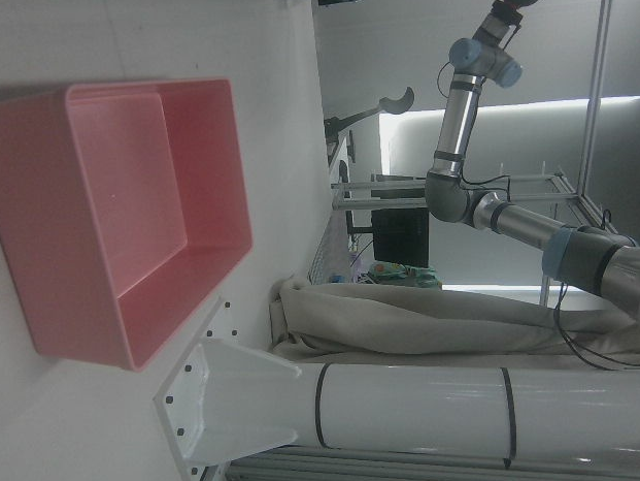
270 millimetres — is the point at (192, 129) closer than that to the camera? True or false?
False.
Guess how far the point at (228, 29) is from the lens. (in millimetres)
Maybe 886 millimetres.
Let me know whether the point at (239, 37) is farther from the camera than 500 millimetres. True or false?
True.
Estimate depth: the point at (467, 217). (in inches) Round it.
I'd say 51 inches.
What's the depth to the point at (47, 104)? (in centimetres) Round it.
Maybe 34 centimetres.
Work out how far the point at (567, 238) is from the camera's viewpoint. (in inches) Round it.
Roughly 38 inches from the viewpoint.
